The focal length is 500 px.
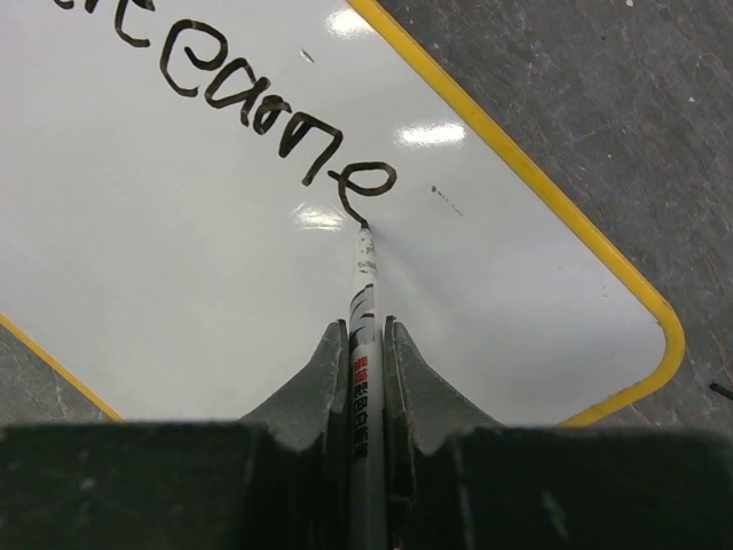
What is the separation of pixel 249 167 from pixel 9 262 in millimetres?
172

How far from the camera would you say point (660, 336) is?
0.567ft

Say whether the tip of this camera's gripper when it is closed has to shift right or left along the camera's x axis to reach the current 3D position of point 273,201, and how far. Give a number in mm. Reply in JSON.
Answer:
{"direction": "left", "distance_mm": 39}

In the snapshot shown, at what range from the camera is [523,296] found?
0.183 m

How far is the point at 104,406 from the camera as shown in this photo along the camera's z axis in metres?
0.305

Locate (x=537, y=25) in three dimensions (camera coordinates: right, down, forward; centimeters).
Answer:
(13.9, -20.2, 39.8)

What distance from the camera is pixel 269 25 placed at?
0.558ft

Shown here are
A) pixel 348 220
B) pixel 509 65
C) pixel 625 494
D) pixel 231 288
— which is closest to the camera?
pixel 625 494

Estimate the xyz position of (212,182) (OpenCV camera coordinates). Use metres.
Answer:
(-0.064, -0.038, 0.206)

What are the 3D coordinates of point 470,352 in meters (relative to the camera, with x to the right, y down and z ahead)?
(0.042, 0.031, 0.200)

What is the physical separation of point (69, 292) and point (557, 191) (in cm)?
25.0

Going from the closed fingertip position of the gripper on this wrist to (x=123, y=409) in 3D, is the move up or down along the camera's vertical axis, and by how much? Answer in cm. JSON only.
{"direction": "down", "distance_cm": 6.4}

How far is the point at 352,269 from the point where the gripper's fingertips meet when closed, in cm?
5.6

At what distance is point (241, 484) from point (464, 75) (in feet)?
1.315

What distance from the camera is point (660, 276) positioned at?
0.399m

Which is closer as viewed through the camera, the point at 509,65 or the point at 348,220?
the point at 348,220

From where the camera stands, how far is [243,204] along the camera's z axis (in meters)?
0.205

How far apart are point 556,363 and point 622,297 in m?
0.036

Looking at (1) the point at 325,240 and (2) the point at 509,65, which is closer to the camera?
(1) the point at 325,240

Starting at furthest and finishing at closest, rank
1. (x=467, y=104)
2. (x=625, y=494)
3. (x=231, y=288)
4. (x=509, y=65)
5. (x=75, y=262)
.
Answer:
(x=509, y=65) → (x=75, y=262) → (x=231, y=288) → (x=467, y=104) → (x=625, y=494)

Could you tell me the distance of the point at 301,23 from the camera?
166 millimetres

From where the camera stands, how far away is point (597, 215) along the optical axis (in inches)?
15.50

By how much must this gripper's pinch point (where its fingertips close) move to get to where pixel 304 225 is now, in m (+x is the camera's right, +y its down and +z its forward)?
(-0.026, -0.037, 0.050)

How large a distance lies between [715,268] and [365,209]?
0.368 metres

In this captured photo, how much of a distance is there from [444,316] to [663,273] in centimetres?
29.5

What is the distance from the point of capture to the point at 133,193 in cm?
22.2

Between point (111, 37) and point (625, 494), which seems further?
point (111, 37)
